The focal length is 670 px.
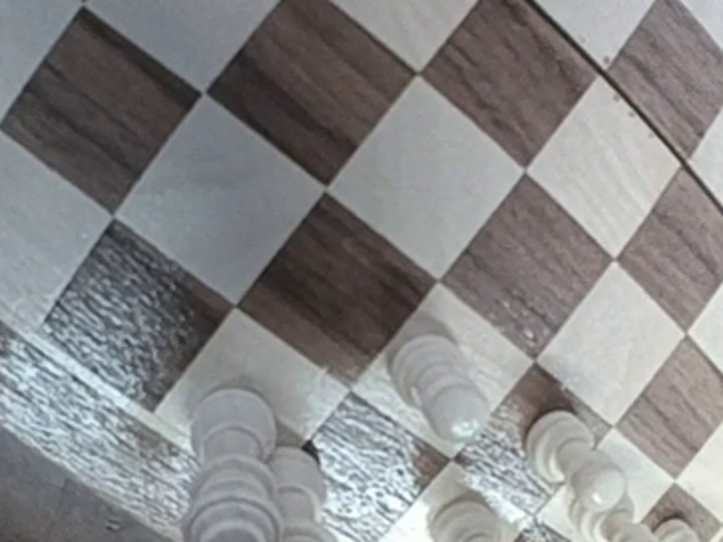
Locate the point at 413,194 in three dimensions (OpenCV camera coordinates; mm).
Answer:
(11, -16, 136)

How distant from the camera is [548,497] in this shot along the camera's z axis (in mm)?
158

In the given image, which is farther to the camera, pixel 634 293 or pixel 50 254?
pixel 634 293

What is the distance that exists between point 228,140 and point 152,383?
53 mm

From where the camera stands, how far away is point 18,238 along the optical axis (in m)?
0.123

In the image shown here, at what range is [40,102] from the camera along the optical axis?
11.9 cm

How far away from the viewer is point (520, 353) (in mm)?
148

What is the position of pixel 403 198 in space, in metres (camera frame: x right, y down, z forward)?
(0.009, -0.015, 0.136)

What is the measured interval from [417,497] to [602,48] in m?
0.110

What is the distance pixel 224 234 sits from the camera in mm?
131

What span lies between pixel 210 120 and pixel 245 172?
0.012 m

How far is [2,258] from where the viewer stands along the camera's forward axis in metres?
0.124

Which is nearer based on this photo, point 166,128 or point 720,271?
point 166,128

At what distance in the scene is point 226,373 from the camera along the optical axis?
0.137 meters

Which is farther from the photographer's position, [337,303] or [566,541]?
[566,541]

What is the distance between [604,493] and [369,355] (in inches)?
2.27

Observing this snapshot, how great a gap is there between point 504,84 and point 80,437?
0.387 feet

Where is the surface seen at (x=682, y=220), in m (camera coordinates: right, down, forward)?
(0.077, -0.012, 0.148)

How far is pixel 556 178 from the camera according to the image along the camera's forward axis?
0.141 meters

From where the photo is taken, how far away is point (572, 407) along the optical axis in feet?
0.503

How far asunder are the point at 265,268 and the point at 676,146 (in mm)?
98
